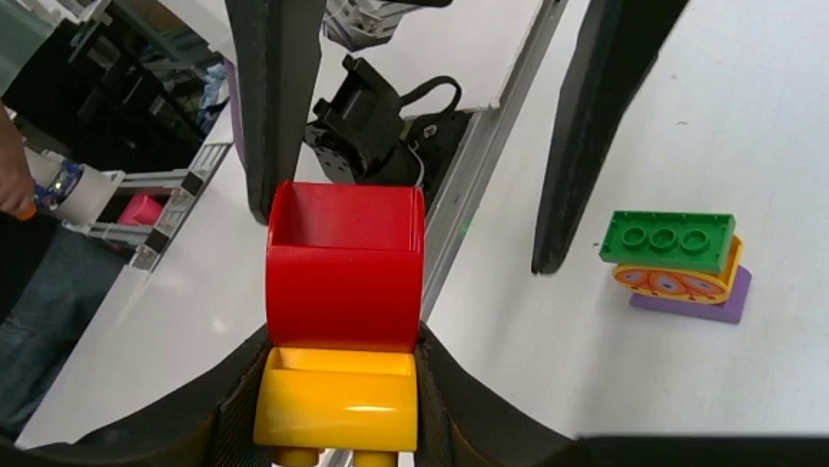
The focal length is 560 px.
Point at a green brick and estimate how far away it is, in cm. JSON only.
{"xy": [687, 241], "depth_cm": 30.8}
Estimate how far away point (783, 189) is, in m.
0.353
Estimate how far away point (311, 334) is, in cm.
11.6
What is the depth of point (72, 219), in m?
1.082
